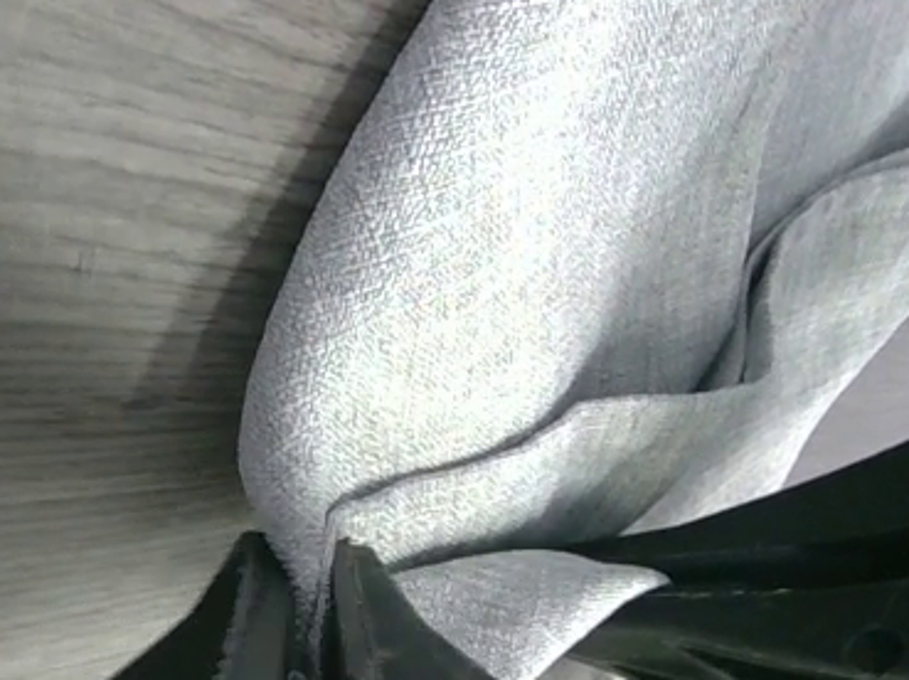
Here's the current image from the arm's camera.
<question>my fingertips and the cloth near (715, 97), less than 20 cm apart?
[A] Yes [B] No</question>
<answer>[A]</answer>
